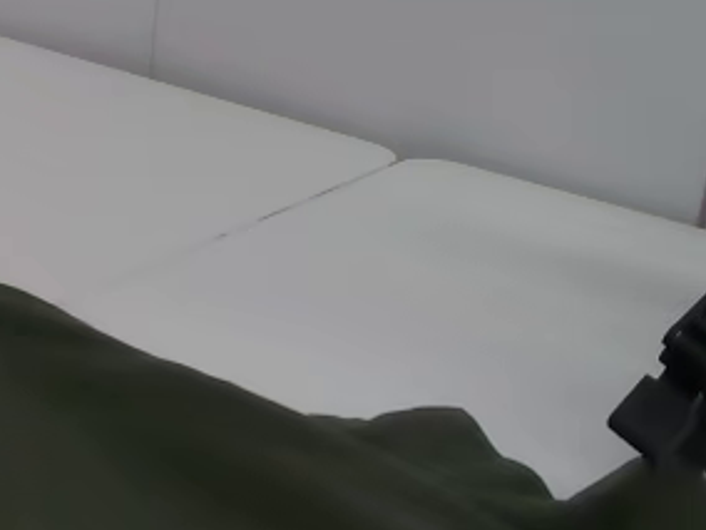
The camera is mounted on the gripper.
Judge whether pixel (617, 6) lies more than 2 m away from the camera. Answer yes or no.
no
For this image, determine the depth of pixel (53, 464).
It's roughly 0.496 m from the lens.
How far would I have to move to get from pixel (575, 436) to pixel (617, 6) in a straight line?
Roughly 0.359 m.
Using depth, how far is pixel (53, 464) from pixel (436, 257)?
About 0.299 m.
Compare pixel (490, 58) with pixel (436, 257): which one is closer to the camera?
The closer one is pixel (436, 257).
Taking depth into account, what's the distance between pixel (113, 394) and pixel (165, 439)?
roughly 0.036 m
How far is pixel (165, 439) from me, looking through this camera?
The depth is 0.519 m.
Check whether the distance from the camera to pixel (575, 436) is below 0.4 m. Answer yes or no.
no
